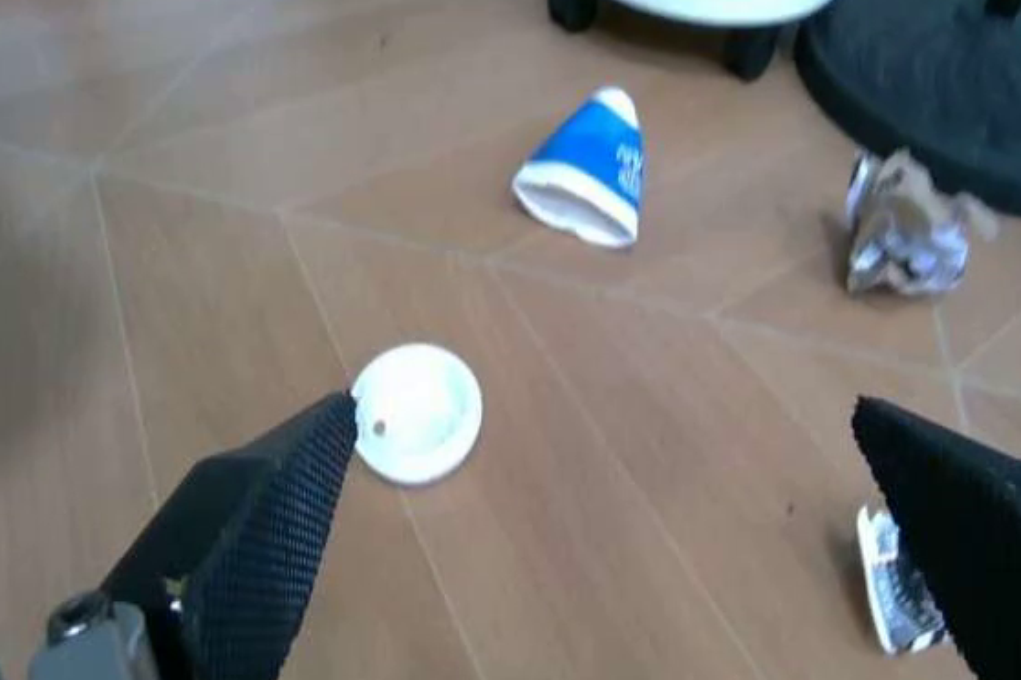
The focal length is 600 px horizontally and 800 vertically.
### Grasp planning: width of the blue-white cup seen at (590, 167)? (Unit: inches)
4.7 inches

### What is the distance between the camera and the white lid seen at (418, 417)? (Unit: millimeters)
438 millimeters

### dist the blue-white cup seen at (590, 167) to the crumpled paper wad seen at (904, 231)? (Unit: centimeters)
26.8 centimeters

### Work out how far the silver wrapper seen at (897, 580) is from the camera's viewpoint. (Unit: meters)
0.373 meters

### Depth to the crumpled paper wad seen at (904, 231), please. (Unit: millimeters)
490 millimeters

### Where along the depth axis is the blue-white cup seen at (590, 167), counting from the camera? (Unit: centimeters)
54.2 centimeters

